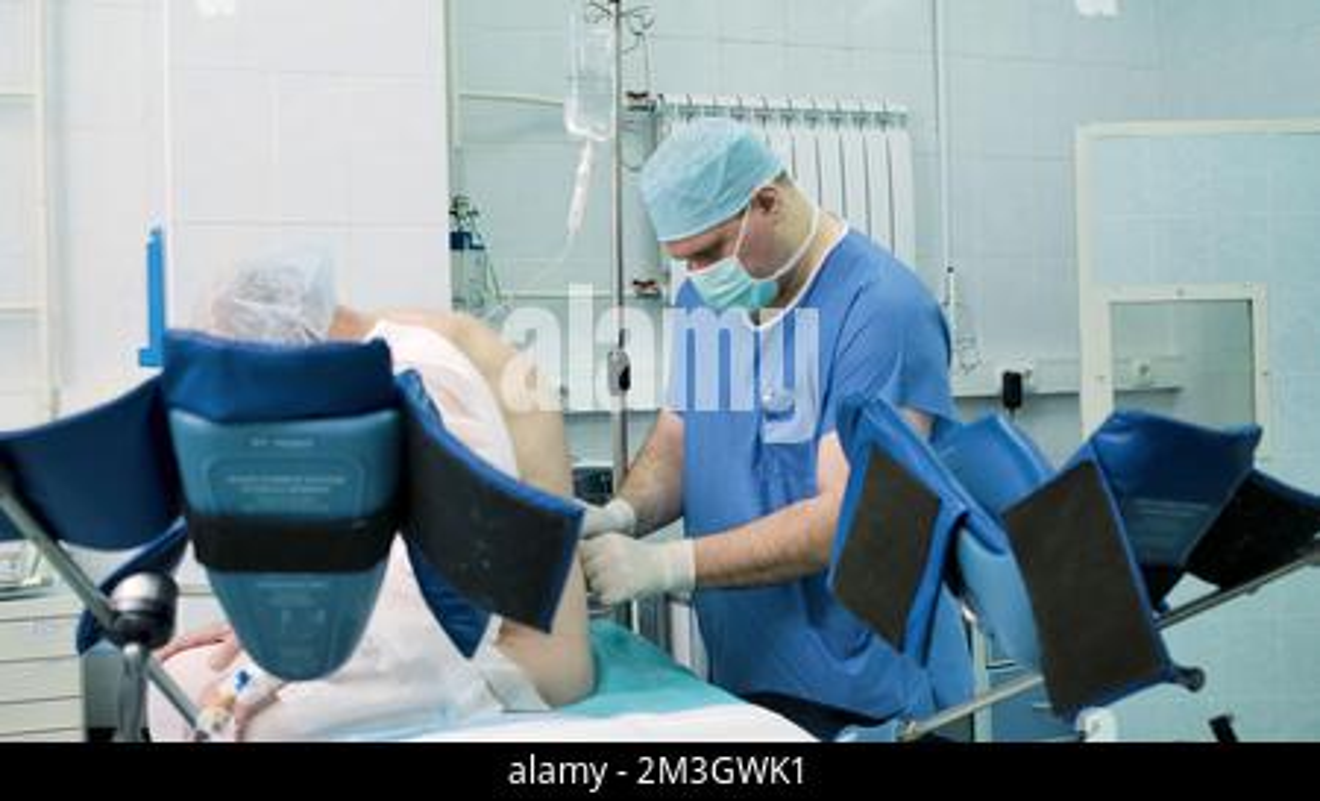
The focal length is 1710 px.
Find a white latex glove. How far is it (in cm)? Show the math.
Pixel: (635, 567)
Opposite edges: (582, 564), (693, 567)
Size in the image = sqrt((693 - 582)**2 + (567 - 564)**2) = 111 px
Actual size ~ 17.1 cm
Distance = focal length * actual size / size in the image = 1710 * 17.1 / 111 = 263.4 cm
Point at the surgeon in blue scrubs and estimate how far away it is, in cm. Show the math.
Pixel: (772, 438)
Opposite edges: (743, 127), (814, 732)
Size in the image = sqrt((814 - 743)**2 + (732 - 127)**2) = 609 px
Actual size ~ 100.5 cm
Distance = focal length * actual size / size in the image = 1710 * 100.5 / 609 = 282.2 cm
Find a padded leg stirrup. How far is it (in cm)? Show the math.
Pixel: (1083, 594)
Opposite edges: (1057, 479), (1110, 699)
Size in the image = sqrt((1110 - 1057)**2 + (699 - 479)**2) = 226 px
Actual size ~ 24.3 cm
Distance = focal length * actual size / size in the image = 1710 * 24.3 / 226 = 183.9 cm
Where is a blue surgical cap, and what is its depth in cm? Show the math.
Pixel: (705, 177)
Opposite edges: (649, 209), (761, 139)
Size in the image = sqrt((761 - 649)**2 + (209 - 139)**2) = 132 px
Actual size ~ 21.9 cm
Distance = focal length * actual size / size in the image = 1710 * 21.9 / 132 = 283.7 cm
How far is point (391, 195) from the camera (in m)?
3.230
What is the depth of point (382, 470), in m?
1.824
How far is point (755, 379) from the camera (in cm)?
285.7
